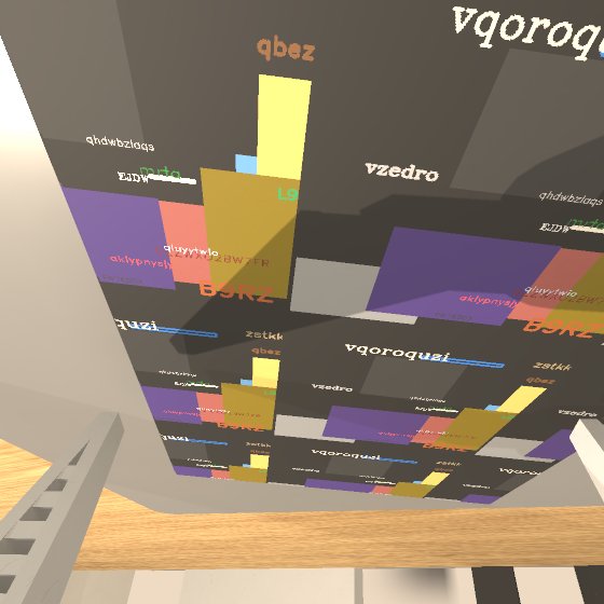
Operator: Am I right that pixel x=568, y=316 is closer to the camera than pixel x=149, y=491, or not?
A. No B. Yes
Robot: B. Yes
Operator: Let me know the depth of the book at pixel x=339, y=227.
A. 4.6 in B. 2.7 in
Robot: B. 2.7 in
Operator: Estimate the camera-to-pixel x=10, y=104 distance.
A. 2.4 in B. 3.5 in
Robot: B. 3.5 in
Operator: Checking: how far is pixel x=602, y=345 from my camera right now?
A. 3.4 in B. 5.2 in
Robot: A. 3.4 in
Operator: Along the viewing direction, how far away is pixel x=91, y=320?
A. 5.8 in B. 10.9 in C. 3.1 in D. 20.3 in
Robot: A. 5.8 in
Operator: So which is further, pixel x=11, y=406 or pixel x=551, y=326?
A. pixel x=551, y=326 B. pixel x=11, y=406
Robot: B. pixel x=11, y=406
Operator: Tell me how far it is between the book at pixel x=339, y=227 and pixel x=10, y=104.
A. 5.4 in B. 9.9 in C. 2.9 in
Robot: C. 2.9 in
